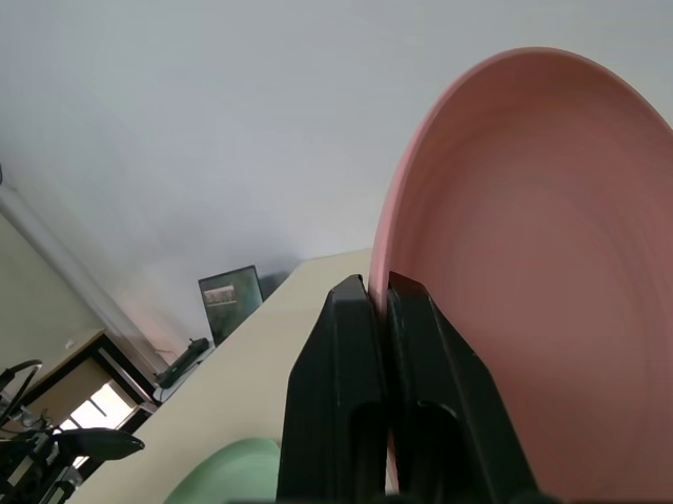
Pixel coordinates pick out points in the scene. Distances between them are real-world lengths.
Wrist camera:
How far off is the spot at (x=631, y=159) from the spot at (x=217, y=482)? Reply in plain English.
Looks like 50.0 centimetres.
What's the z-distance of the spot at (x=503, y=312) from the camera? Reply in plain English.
Depth: 13.3 centimetres.
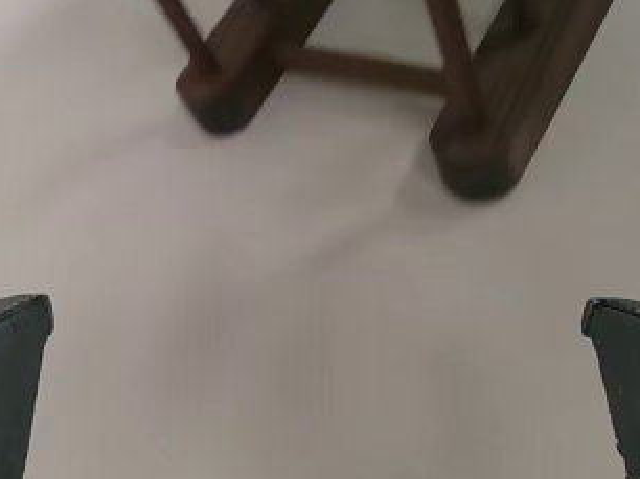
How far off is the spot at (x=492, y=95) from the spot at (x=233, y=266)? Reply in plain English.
Looks like 8.7 centimetres.
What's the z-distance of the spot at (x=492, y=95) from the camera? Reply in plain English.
Depth: 22.3 centimetres.
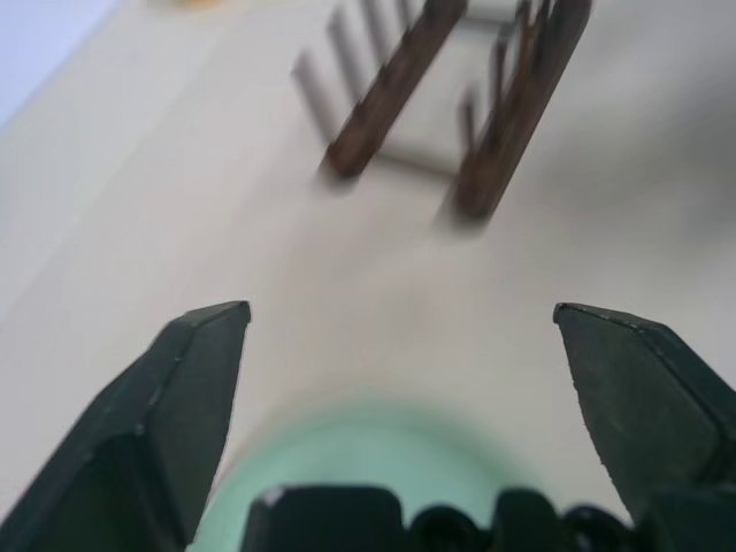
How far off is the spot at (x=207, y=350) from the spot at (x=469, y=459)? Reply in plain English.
Looks like 16.2 centimetres.
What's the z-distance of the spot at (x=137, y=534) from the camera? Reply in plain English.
Depth: 6.2 centimetres.
